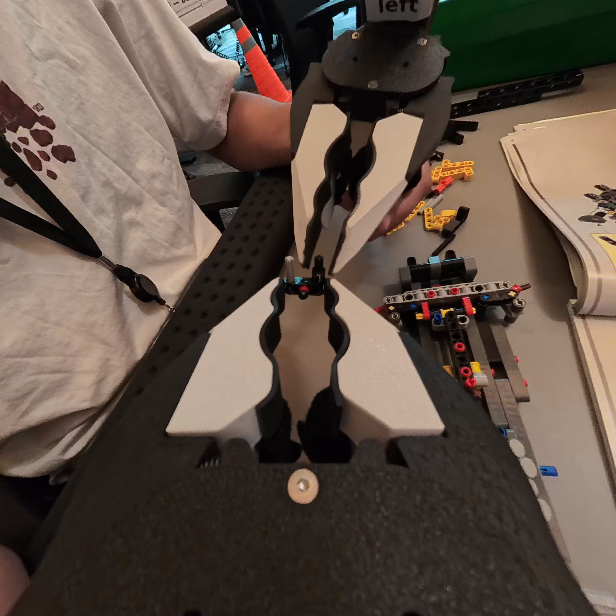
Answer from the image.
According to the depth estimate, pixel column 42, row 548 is 18.6 cm from the camera.
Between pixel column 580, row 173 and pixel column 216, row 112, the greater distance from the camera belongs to pixel column 216, row 112.
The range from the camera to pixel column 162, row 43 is 28.6 cm.
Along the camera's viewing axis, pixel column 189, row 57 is 30.3 cm out.
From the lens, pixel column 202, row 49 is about 31.1 cm away.
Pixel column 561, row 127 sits 28.6 cm from the camera.
